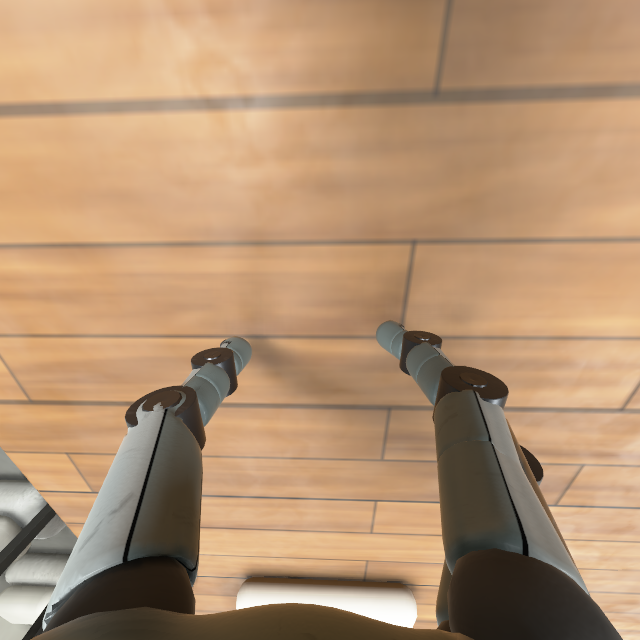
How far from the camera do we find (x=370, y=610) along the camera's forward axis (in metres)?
0.269

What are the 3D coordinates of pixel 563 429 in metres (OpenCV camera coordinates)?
(0.188, 0.085, 0.180)

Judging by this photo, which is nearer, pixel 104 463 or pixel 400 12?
pixel 400 12

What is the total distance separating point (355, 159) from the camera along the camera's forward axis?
0.113m

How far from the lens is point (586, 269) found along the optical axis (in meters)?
0.130

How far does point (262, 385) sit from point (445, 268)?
14.3cm

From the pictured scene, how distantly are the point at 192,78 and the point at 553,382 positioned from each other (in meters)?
0.271

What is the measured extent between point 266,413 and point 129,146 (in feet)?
0.590

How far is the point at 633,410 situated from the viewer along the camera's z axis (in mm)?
170

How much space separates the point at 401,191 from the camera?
117mm

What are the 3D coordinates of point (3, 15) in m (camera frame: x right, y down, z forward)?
(-0.130, -0.125, 0.096)

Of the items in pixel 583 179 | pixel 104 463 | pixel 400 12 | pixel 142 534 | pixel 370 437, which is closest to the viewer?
pixel 142 534

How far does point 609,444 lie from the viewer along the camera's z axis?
18.5 cm

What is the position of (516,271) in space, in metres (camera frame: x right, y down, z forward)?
(0.111, -0.027, 0.132)

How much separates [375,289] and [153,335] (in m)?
0.149

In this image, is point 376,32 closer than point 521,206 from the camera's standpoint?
Yes

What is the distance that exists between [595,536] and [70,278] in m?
0.510

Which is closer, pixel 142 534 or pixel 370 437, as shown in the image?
pixel 142 534

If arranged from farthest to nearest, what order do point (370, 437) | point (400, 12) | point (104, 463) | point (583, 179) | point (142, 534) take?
point (104, 463) > point (370, 437) > point (583, 179) > point (400, 12) > point (142, 534)

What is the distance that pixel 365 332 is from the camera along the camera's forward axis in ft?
0.496

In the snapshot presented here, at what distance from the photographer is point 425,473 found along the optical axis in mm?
207

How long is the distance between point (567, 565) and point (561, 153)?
15.7cm

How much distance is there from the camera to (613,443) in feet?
0.606
